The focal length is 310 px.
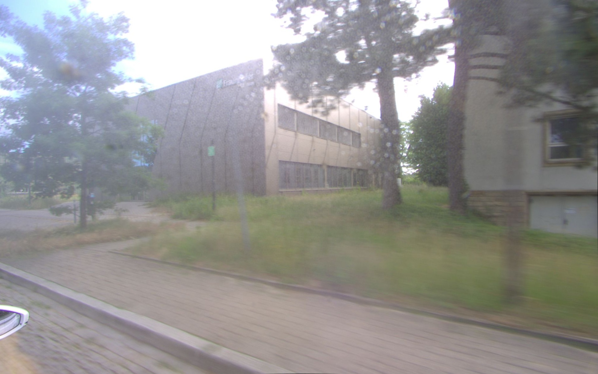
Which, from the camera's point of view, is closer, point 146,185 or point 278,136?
point 146,185

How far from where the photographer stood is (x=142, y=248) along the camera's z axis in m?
6.75

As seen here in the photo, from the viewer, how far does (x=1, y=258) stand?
21.6ft

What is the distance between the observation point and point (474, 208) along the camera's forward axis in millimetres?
14532

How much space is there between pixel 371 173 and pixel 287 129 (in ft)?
62.2

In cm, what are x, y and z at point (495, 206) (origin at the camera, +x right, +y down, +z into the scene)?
(900, 60, 1408)

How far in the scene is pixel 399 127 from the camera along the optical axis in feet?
37.6

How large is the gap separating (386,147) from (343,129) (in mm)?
19587

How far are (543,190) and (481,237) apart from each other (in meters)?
9.52

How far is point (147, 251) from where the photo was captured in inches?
256

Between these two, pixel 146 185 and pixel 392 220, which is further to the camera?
pixel 146 185

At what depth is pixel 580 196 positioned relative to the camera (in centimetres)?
1280

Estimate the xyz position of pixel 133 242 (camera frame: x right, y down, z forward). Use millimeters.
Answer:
(-4464, 1272, 8205)

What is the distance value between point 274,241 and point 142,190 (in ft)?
24.2

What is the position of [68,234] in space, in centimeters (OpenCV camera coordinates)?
(-725, 127, 963)

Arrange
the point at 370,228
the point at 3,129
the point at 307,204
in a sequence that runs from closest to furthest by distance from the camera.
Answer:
the point at 370,228
the point at 3,129
the point at 307,204

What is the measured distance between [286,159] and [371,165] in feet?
62.4

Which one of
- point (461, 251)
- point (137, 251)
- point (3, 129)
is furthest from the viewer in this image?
point (3, 129)

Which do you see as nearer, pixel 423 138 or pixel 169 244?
pixel 169 244

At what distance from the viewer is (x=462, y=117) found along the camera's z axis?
11252 mm

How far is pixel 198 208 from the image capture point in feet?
45.8

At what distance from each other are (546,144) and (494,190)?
266 centimetres

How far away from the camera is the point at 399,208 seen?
1176 cm
